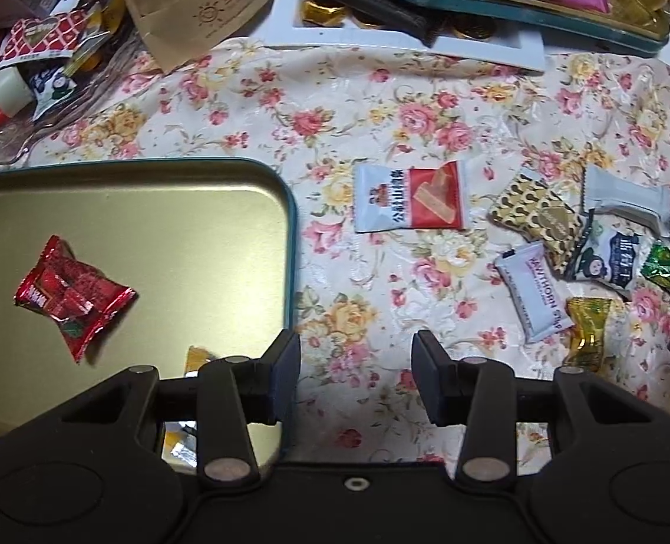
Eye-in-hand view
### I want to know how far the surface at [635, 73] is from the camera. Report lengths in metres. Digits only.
0.290

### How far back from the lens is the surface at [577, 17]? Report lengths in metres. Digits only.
0.282

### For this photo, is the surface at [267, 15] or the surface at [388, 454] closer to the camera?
surface at [388, 454]

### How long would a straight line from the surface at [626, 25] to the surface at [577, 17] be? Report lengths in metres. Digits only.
0.057

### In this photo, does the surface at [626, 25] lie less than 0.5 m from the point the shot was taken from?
Yes

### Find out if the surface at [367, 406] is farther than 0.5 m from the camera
No

